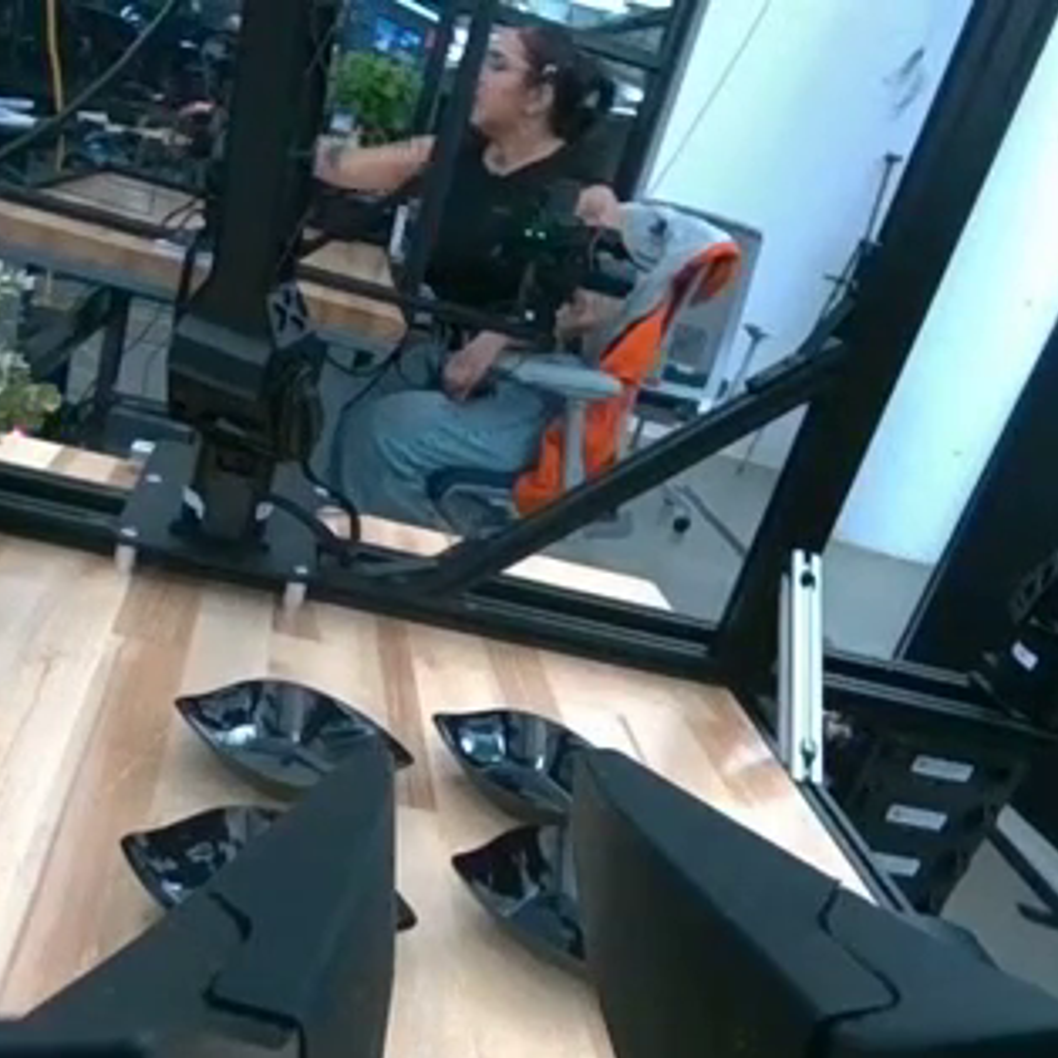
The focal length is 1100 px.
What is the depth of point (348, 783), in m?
0.096
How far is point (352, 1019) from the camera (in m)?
0.074
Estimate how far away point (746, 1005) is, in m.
0.067
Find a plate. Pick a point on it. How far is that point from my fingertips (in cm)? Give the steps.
Where the fingertips would meet: pixel (493, 809), depth ≈ 11.0 cm
Plate: pixel (274, 726), depth ≈ 51.2 cm
Ahead = object depth − fingertip depth = 51.2 − 11.0 = 40.2 cm
Right of the fingertips ≈ -6.5 cm
Down from the fingertips ≈ 3.1 cm
Distance = √(ahead² + right² + down²) = √(40.2² + (-6.5)² + 3.1²) = 40.8 cm
